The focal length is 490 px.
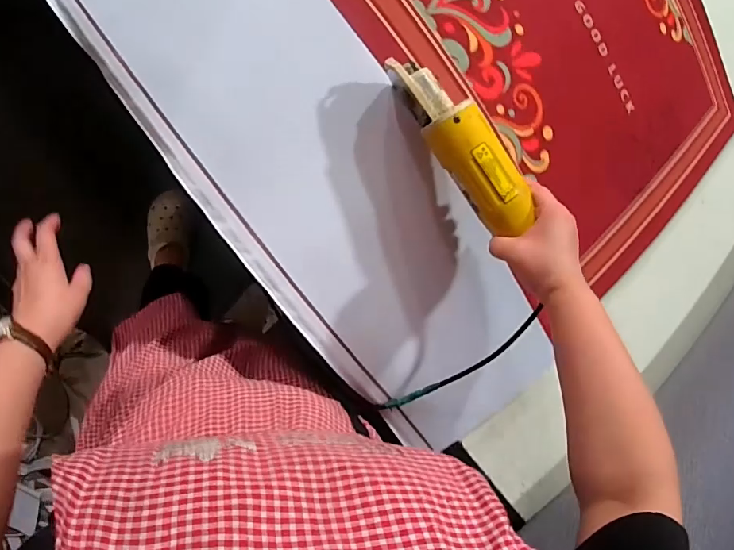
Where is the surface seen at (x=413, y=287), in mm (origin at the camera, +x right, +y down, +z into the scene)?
(52, 14, 543)

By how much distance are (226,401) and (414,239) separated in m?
0.259

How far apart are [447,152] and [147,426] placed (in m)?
0.383

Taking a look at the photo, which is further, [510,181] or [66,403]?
[66,403]

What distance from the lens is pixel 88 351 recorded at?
1.062 metres

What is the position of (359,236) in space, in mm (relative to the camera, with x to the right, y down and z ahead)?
(-7, -40, 511)

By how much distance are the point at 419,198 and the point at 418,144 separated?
0.057 meters

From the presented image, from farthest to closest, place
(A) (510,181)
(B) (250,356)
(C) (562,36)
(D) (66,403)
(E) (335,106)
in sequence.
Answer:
(D) (66,403), (B) (250,356), (C) (562,36), (E) (335,106), (A) (510,181)

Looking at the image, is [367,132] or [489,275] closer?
[367,132]

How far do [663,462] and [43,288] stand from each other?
0.534 m

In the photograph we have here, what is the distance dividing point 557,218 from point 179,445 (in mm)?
354

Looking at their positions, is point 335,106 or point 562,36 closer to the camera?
point 335,106

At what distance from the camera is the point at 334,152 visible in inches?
19.21

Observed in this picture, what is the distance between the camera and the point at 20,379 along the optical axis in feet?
0.954

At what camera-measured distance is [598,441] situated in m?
0.342

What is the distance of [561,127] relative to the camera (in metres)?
0.558

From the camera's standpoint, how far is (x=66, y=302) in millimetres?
373

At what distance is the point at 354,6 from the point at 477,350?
420mm

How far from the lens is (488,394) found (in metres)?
0.632

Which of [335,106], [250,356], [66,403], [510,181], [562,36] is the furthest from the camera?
[66,403]

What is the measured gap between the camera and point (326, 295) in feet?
1.705

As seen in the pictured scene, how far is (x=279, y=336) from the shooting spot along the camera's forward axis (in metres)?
0.824

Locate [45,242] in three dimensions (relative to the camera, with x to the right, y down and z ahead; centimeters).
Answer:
(-29.8, -2.5, 38.7)
